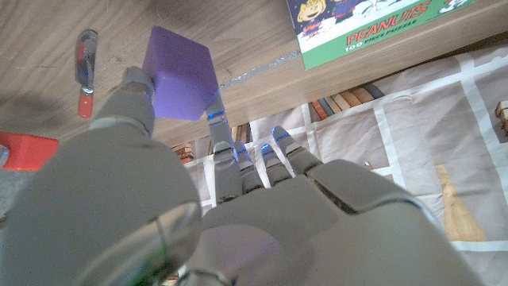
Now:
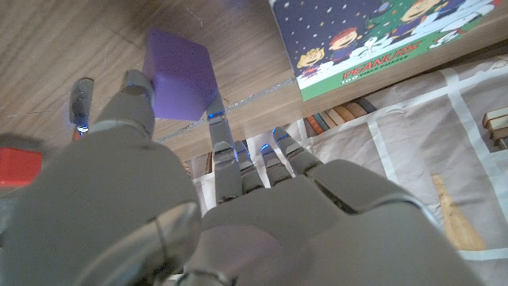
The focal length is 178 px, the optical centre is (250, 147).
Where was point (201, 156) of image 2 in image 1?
[204, 137]
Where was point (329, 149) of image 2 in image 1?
[332, 134]
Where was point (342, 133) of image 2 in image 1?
[346, 119]
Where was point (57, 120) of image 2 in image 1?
[63, 78]
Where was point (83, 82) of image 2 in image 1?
[87, 34]
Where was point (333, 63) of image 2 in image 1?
[336, 20]
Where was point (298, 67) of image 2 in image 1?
[299, 20]
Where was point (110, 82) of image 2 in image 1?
[113, 37]
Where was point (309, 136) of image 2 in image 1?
[313, 121]
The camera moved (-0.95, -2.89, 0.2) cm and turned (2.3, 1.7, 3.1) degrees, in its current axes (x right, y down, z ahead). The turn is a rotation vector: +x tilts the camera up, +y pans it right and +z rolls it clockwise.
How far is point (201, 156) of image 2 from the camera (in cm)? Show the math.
In image 1: (204, 137)
Lens distortion: small
Without the rotation = (204, 137) rotated by (-2.3, -1.7, -3.1) degrees = (198, 147)
Disparity in y = 147 - 156 = -9 px, too small to triangulate
Estimated depth ~ 65.9 cm
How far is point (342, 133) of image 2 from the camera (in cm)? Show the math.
In image 1: (346, 119)
Lens distortion: small
Without the rotation = (346, 119) rotated by (-2.3, -1.7, -3.1) degrees = (337, 122)
Disparity in y = 122 - 133 = -11 px
Pixels from centre = 122 - 147 = -25 px
Depth = (focal length * move down - pixels from centre * move ahead) / disparity = (178 * (-2.89) - (-25) * 0.2) / (-11) = (-514.42 - (-5)) / (-11) = -509.42 / (-11) = 46.3 cm
